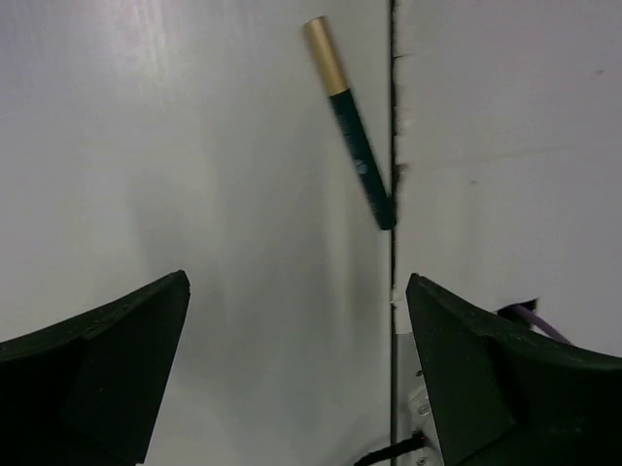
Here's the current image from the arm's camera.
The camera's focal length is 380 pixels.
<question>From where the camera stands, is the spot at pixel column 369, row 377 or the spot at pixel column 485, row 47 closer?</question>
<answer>the spot at pixel column 485, row 47</answer>
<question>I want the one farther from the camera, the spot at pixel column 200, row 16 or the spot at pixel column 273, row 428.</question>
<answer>the spot at pixel column 273, row 428</answer>
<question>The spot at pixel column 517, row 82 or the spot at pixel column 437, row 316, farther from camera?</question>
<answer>the spot at pixel column 517, row 82</answer>
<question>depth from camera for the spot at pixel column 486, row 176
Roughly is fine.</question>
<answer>264 millimetres</answer>
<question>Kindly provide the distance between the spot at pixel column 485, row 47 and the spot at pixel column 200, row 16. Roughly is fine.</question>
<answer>170 millimetres</answer>
